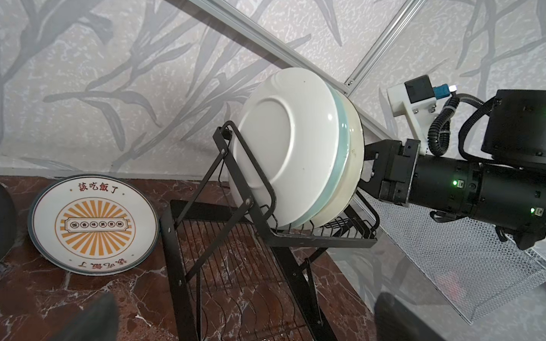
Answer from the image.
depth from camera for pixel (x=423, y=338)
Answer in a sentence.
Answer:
Relative to the camera, pixel (x=423, y=338) sits at a depth of 0.076 meters.
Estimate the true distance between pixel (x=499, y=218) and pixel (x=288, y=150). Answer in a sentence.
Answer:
Between pixel (x=499, y=218) and pixel (x=288, y=150), the distance is 0.214 meters.
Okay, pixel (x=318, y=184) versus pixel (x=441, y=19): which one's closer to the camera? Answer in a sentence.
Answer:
In the depth comparison of pixel (x=318, y=184) and pixel (x=441, y=19), the closer one is pixel (x=318, y=184).
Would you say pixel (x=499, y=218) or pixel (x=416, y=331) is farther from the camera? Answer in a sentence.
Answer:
Of the two, pixel (x=499, y=218) and pixel (x=416, y=331), the farther is pixel (x=499, y=218).
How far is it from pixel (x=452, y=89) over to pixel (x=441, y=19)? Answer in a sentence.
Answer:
The distance of pixel (x=452, y=89) from pixel (x=441, y=19) is about 0.582 meters.
